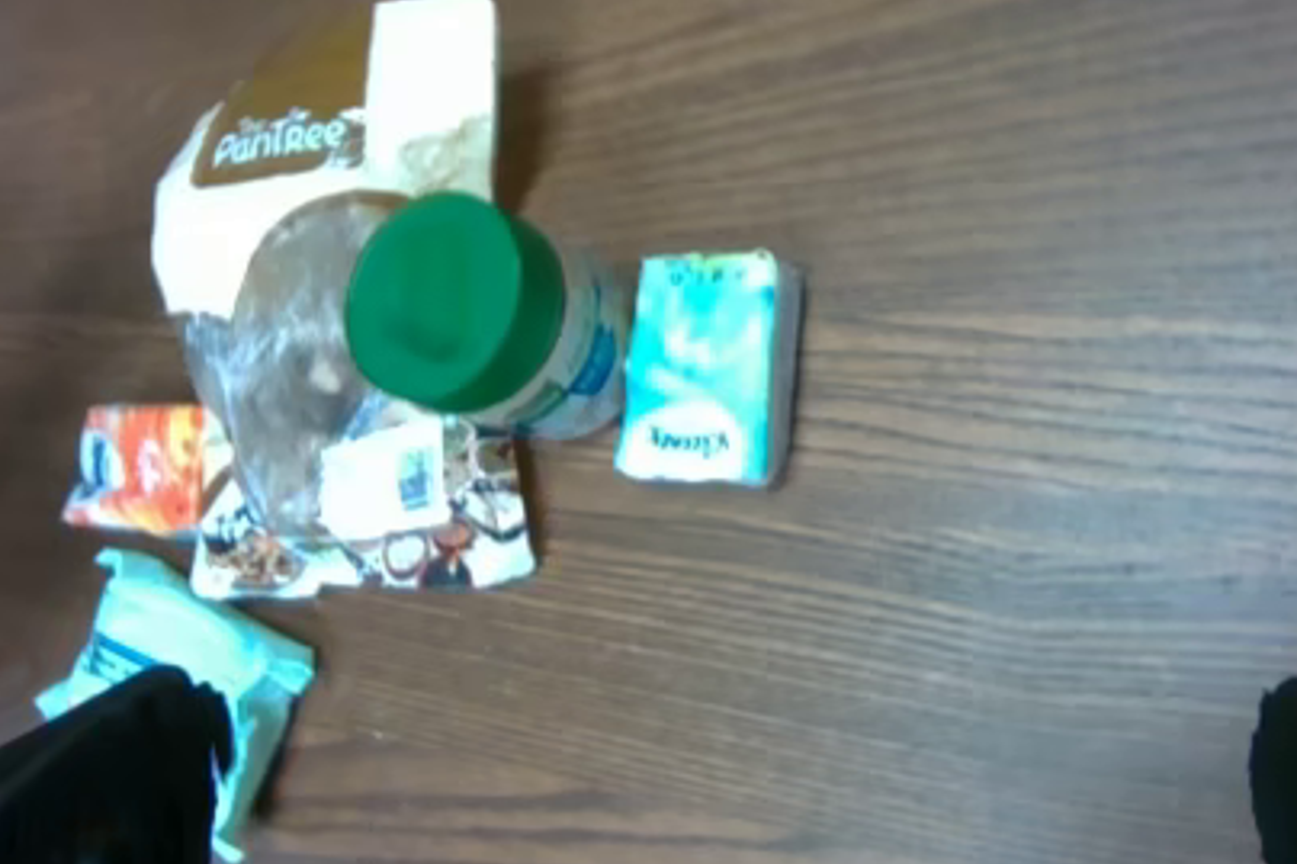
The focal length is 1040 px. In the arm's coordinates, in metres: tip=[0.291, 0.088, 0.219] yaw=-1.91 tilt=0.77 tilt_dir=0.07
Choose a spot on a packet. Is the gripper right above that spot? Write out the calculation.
Packet: at (158, 624)
Going straight down, the gripper lands at: (1045, 661)
Offset right in the picture ≈ -0.332 m
Offset up in the picture ≈ 0.008 m
Picture right, in the arm's axes = (cos(yaw), sin(yaw)) = (cos(-1.91), sin(-1.91)) = (-0.333, -0.943)
Picture up, in the arm's axes = (-sin(yaw), cos(yaw)) = (0.943, -0.333)
Move = offset right * picture right + offset up * picture up = -0.332 * (-0.333, -0.943) + 0.008 * (0.943, -0.333) = (0.118, 0.310) m
Target = tip + move = (0.291, 0.088) + (0.118, 0.310) = (0.409, 0.398) m
Length of the move = sqrt(0.118^2 + 0.310^2) = 0.332 m
Lined up (within 0.02 m)? 0.332 >= 0.02, so no
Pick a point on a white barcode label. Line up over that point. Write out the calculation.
White barcode label: at (386, 467)
Going straight down, the gripper lands at: (1045, 661)
Offset right in the picture ≈ -0.223 m
Offset up in the picture ≈ 0.064 m
Picture right, in the arm's axes = (cos(yaw), sin(yaw)) = (cos(-1.91), sin(-1.91)) = (-0.333, -0.943)
Picture up, in the arm's axes = (-sin(yaw), cos(yaw)) = (0.943, -0.333)
Move = offset right * picture right + offset up * picture up = -0.223 * (-0.333, -0.943) + 0.064 * (0.943, -0.333) = (0.135, 0.189) m
Target = tip + move = (0.291, 0.088) + (0.135, 0.189) = (0.426, 0.277) m
Length of the move = sqrt(0.135^2 + 0.189^2) = 0.232 m
Lined up already (within 0.02 m)? 0.232 >= 0.02, so no
